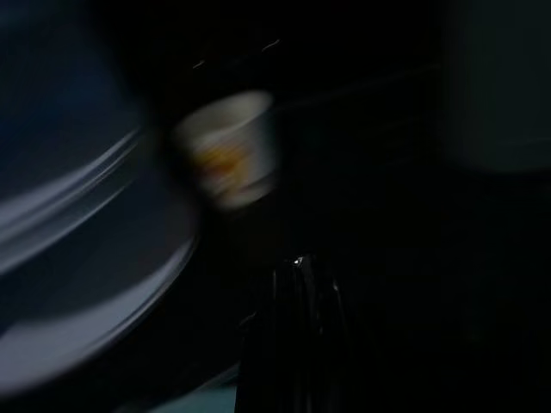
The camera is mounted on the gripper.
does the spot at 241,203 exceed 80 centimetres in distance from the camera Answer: nope
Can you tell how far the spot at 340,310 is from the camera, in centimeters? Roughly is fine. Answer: 8
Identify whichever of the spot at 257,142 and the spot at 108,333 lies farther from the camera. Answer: spot at 257,142
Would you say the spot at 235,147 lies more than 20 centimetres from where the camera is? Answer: yep
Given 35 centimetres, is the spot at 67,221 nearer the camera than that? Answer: yep
